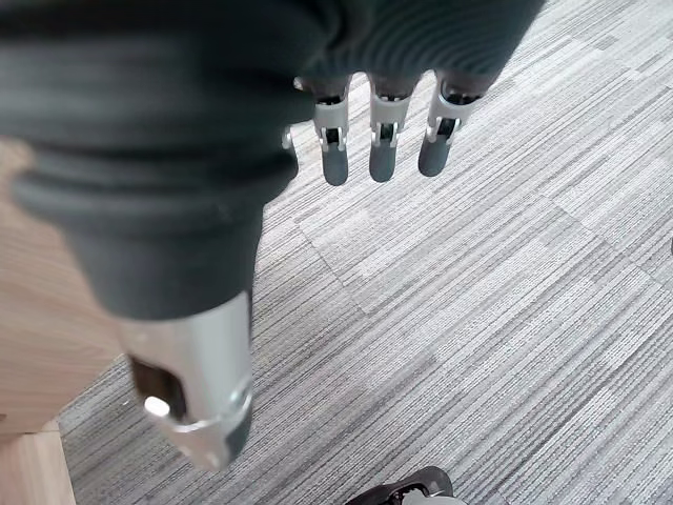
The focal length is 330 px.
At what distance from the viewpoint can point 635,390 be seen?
1.587 ft

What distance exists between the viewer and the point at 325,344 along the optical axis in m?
0.57

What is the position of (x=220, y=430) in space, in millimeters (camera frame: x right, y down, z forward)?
(-27, 43, 88)

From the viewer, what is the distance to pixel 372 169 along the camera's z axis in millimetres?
196

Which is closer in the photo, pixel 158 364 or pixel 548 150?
pixel 158 364

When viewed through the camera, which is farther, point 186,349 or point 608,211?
point 608,211

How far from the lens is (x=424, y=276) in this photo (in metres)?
0.60

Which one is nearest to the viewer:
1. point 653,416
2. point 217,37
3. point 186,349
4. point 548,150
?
point 217,37

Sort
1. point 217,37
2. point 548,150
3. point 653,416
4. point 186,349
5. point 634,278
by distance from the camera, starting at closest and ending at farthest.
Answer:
point 217,37
point 186,349
point 653,416
point 634,278
point 548,150

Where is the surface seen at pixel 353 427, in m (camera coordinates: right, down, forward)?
(0.050, 0.244, 0.516)

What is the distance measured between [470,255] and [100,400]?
27.66 inches

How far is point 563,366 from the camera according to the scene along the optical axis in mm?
511

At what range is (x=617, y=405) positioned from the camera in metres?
0.48

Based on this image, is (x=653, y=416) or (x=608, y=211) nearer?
(x=653, y=416)

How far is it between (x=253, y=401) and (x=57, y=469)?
327 millimetres

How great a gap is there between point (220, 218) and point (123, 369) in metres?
0.66

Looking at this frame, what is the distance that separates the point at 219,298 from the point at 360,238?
23.18 inches

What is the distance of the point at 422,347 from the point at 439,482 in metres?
0.19

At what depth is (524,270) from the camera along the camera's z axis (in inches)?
22.70

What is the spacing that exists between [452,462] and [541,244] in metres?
0.39

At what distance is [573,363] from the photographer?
0.51m

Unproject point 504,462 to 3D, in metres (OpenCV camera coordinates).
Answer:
(0.259, 0.273, 0.474)

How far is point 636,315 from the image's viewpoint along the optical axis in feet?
1.72
